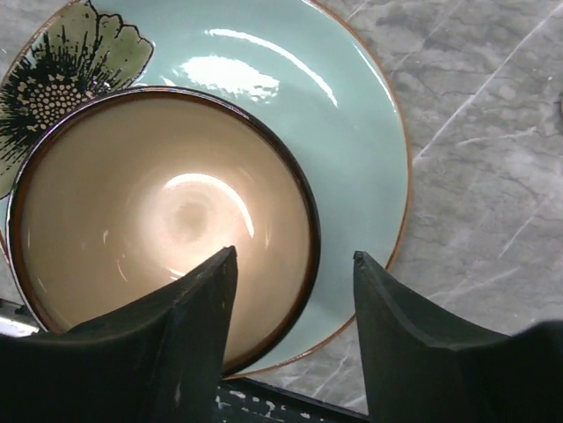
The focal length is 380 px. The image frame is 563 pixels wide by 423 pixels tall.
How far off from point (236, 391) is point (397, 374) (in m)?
0.186

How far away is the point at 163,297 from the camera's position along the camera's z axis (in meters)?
0.097

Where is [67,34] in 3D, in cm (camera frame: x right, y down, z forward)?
(-9.6, -7.9, 17.6)

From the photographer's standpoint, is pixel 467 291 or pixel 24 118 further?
pixel 467 291

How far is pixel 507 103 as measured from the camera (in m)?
0.201

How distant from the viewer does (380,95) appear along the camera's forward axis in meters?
0.179

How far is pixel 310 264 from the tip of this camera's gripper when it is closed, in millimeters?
10

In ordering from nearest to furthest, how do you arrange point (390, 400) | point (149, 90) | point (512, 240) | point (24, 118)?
point (390, 400)
point (149, 90)
point (24, 118)
point (512, 240)

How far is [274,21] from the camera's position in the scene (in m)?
0.177

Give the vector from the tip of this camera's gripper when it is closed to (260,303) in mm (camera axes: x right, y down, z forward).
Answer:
(-13, 20, 9)

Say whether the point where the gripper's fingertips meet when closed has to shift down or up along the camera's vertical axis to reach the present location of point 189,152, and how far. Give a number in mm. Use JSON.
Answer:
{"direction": "up", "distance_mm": 44}

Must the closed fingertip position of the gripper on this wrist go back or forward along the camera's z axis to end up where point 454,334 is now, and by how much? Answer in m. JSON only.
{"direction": "back", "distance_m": 0.082}

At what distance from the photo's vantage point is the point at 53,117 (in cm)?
18.8

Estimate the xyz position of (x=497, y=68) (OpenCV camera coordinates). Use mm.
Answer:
(117, -78, 198)

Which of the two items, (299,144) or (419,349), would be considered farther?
(299,144)

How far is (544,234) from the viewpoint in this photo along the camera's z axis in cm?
21.3

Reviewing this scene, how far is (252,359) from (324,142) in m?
0.111

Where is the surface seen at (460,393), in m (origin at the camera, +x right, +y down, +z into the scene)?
(0.022, 0.022, 0.045)

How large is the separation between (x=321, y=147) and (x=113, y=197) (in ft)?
0.337

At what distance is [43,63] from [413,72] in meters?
0.178

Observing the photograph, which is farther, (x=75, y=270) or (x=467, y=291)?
(x=467, y=291)

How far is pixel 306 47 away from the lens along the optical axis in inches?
7.11

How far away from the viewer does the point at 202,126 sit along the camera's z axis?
0.491 feet

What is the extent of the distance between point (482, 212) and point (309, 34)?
136mm

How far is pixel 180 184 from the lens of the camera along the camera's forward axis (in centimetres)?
18.8

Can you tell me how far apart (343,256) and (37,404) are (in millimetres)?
171

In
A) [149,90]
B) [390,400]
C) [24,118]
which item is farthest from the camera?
[24,118]
